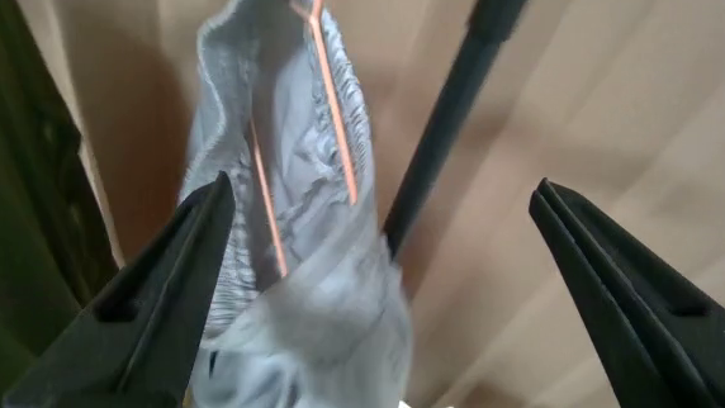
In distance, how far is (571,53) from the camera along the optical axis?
1.623 ft

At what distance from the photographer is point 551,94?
531 mm

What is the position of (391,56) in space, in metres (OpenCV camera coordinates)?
(0.034, -0.178, 0.498)

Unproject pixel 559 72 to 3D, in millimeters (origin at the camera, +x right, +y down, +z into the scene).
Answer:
(242, -162, 511)

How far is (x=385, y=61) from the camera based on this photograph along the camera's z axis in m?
0.502

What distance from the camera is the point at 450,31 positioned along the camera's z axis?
0.470 metres

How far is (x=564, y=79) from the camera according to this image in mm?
516

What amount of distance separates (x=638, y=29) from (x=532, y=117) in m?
0.145

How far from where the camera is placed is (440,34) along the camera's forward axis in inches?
18.69

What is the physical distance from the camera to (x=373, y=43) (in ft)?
1.602

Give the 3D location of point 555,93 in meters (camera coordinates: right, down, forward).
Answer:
(0.246, -0.142, 0.529)

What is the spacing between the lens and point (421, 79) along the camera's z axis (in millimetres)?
514

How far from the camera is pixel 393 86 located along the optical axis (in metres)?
0.524
